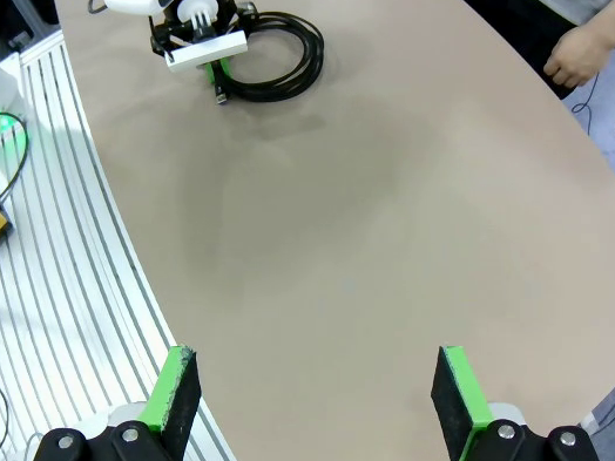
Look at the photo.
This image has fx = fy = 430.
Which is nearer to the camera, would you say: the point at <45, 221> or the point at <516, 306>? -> point at <516, 306>
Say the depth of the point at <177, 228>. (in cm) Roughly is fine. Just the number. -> 46
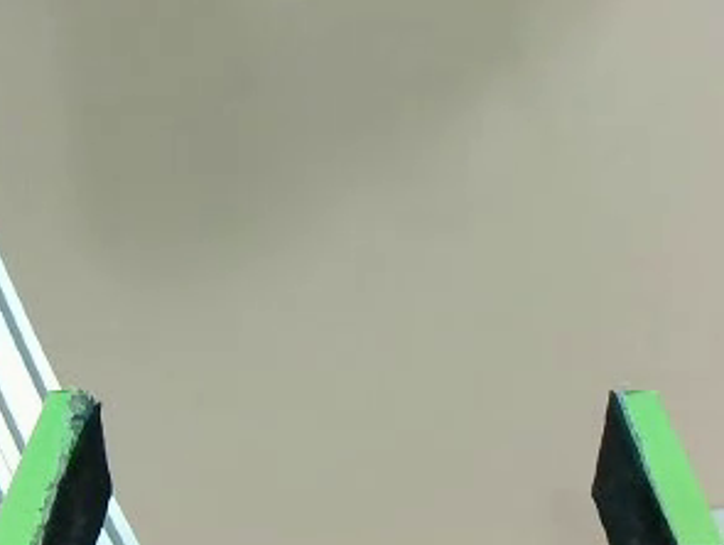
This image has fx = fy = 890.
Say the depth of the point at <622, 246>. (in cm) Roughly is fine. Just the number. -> 45
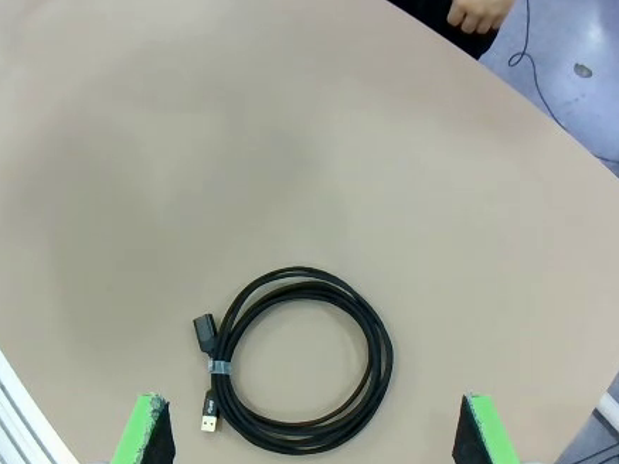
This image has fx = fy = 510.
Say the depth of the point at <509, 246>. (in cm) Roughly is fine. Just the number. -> 47
